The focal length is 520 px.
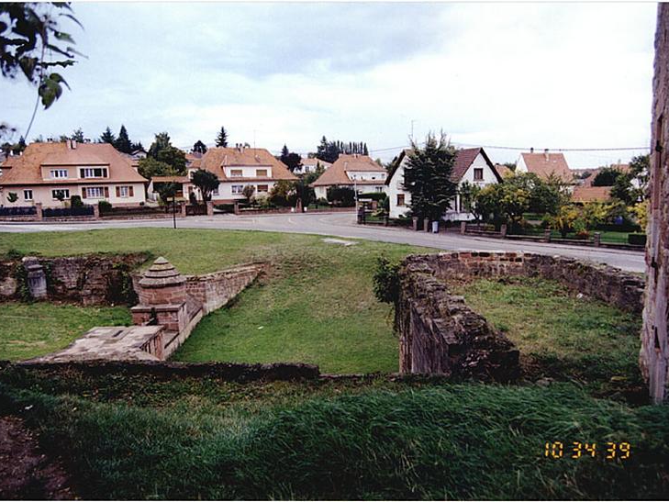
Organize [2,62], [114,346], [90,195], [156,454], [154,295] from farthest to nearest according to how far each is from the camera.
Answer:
[90,195] → [154,295] → [114,346] → [156,454] → [2,62]

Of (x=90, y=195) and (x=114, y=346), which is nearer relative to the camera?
(x=114, y=346)

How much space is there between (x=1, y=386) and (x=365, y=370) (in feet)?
20.9

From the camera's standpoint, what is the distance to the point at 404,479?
9.60 ft

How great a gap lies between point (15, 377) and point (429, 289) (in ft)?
19.5

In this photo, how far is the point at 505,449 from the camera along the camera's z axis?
299cm

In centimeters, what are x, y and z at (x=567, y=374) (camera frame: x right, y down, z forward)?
(245, 130, 543)

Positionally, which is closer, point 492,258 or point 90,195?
point 492,258

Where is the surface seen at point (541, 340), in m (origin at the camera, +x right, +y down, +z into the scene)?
(2.91, 1.25, 7.25)

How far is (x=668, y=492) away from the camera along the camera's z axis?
2459 mm

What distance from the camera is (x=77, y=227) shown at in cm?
3141

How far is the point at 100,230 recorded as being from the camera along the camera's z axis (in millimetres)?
26968

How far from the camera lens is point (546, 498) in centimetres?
256

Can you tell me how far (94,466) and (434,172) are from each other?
31.7 m

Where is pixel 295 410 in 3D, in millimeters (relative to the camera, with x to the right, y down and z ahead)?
(-302, 1252, 4046)

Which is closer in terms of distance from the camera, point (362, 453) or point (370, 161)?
point (362, 453)

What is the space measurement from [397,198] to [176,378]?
36.1 meters

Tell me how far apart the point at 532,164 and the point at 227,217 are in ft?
110

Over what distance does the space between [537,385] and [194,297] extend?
1297cm

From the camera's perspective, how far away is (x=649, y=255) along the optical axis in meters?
4.72

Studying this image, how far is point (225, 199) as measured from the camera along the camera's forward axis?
194 ft

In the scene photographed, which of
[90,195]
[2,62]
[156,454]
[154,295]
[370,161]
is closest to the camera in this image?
[2,62]

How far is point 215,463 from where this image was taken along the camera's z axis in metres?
3.40
